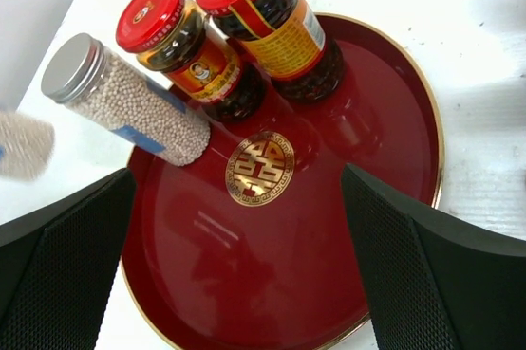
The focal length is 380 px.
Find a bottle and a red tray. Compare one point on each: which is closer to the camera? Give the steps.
Bottle: at (164, 27), depth ~ 26.5 cm
Red tray: at (232, 268), depth ~ 30.1 cm
Compare the depths: 26.5 < 30.1
Closer to the camera: bottle
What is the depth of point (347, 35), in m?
0.334
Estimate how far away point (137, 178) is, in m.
0.393
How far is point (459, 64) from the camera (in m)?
0.279
